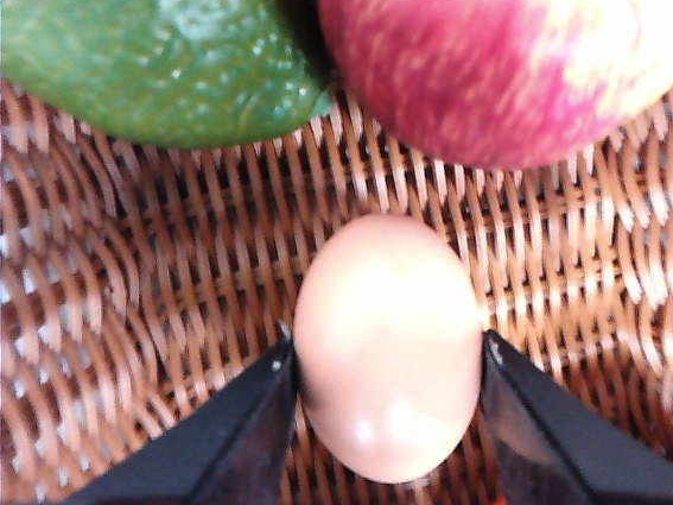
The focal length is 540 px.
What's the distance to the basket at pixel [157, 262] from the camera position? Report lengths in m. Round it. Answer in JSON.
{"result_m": 0.14}
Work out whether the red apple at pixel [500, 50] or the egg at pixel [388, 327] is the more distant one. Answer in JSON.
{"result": "egg"}
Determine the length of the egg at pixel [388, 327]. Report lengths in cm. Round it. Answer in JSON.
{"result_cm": 6}
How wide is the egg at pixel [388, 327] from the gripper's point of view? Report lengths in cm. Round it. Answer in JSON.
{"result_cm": 4}
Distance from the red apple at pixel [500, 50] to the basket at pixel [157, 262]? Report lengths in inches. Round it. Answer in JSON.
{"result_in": 4}
